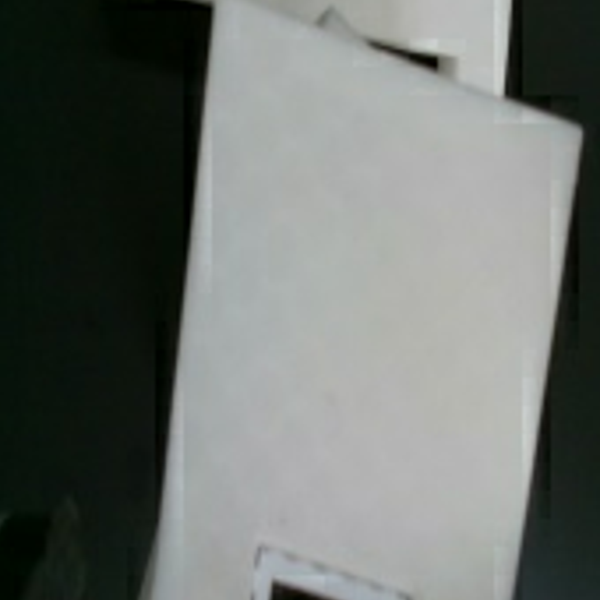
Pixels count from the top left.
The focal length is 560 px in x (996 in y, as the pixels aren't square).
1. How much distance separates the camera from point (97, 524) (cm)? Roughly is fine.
Around 27 centimeters.
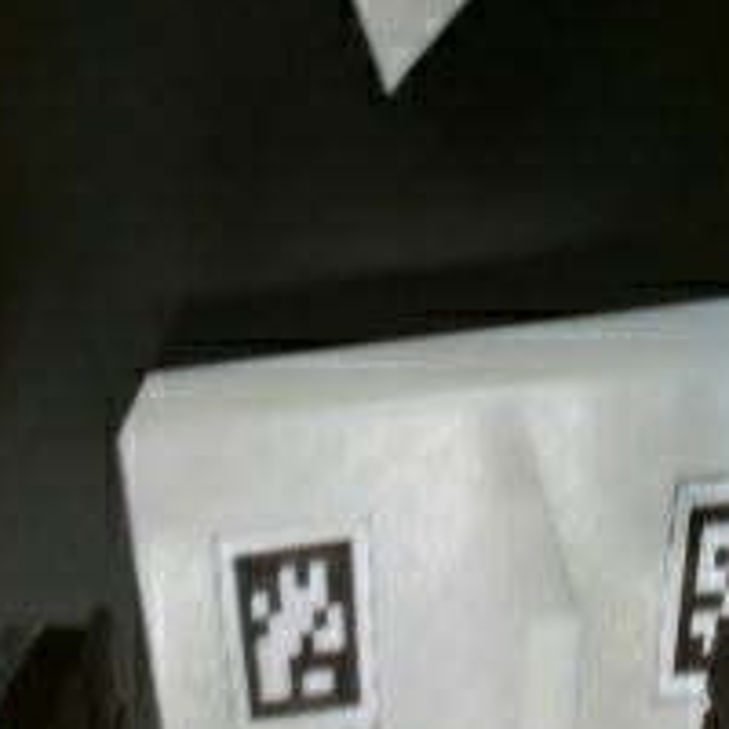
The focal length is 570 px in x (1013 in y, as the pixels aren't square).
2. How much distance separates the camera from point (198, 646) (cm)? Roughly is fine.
Around 10 centimeters.
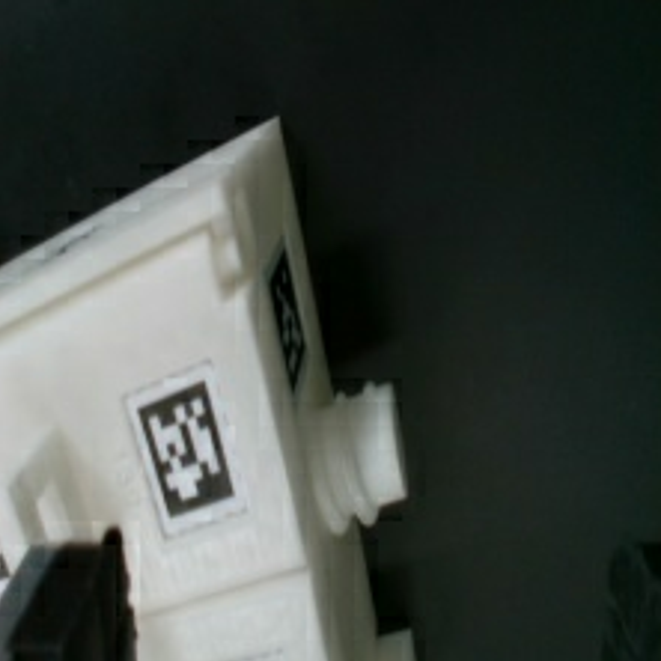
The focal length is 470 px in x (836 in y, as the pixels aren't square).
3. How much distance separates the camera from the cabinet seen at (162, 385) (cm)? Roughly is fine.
Around 12 centimeters.
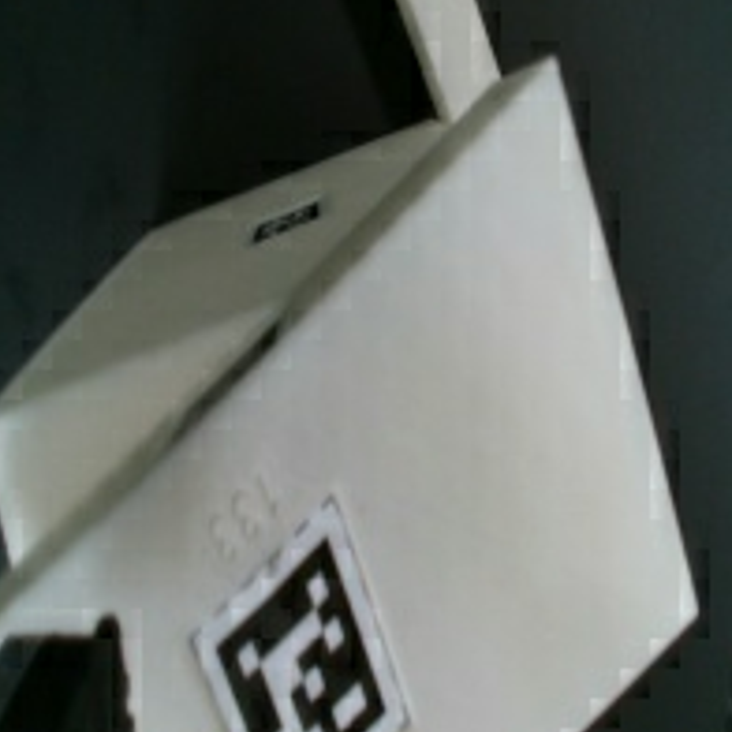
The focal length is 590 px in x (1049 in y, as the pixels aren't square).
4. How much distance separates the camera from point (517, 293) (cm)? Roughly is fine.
Around 9 centimeters.
